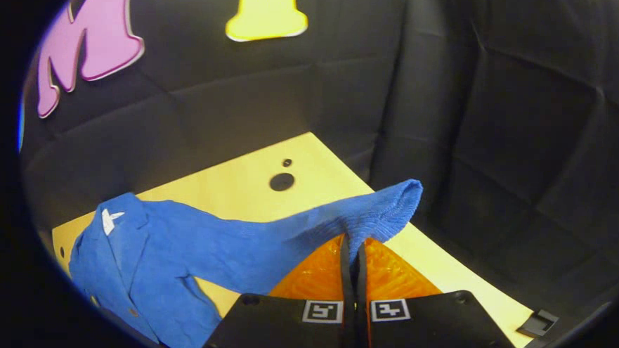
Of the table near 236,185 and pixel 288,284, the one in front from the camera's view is pixel 288,284.
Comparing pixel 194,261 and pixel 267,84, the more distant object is pixel 267,84.
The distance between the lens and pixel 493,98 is 38.8 centimeters.
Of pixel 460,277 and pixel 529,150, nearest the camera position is pixel 460,277.
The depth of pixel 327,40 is 41.7 centimeters.
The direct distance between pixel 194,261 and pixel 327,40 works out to 55.1 centimeters.
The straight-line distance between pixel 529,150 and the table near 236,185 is 69.9 centimeters.
